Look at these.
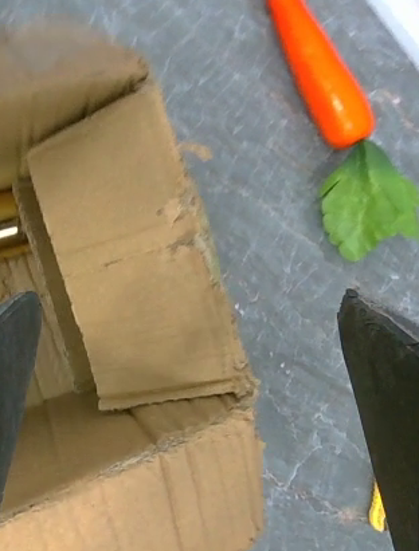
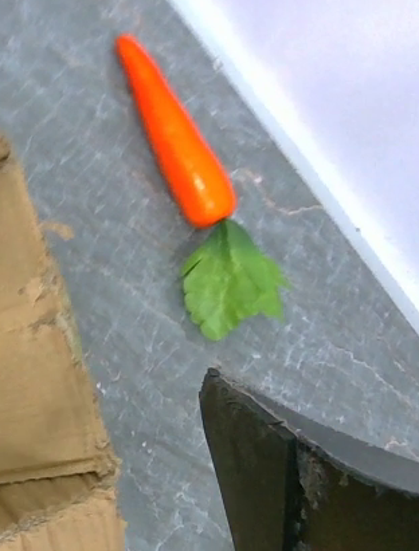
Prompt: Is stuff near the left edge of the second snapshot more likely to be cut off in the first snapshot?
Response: no

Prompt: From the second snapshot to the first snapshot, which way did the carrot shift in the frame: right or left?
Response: right

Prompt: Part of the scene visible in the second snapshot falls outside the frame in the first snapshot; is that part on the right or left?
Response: right

